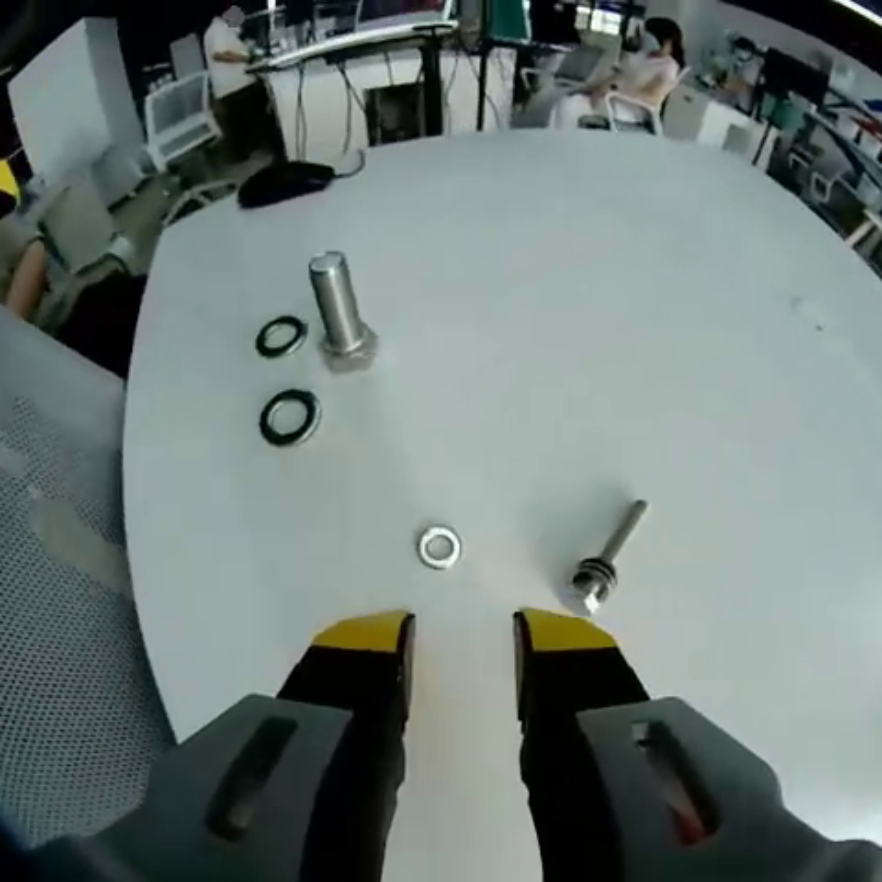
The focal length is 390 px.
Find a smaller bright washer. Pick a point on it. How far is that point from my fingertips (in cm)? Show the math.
Where the fingertips would meet: pixel (484, 597), depth ≈ 12.8 cm
Smaller bright washer: pixel (438, 546), depth ≈ 16.6 cm
Ahead = object depth − fingertip depth = 16.6 − 12.8 = 3.8 cm
Right of the fingertips ≈ -1.8 cm
Down from the fingertips ≈ -0.8 cm
Total distance = √(ahead² + right² + down²) = √(3.8² + (-1.8)² + (-0.8)²) = 4.3 cm
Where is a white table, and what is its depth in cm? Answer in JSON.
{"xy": [721, 329], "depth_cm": 23.7}
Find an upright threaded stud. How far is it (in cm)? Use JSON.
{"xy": [335, 309], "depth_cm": 17.8}
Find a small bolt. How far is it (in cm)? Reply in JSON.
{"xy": [607, 555], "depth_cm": 15.3}
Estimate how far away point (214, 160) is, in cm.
194.3
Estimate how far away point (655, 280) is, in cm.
26.0
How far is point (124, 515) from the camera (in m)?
0.168
